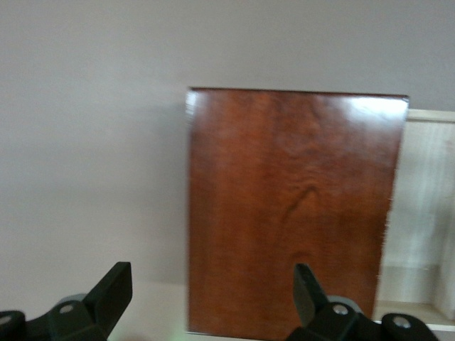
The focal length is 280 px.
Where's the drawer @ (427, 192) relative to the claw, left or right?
Right.
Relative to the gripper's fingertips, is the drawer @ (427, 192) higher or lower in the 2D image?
Higher.
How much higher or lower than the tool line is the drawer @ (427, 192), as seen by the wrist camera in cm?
Up by 1.1 centimetres.
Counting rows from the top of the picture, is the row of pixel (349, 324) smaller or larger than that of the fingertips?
Larger.
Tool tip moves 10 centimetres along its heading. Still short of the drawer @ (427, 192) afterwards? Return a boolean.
True
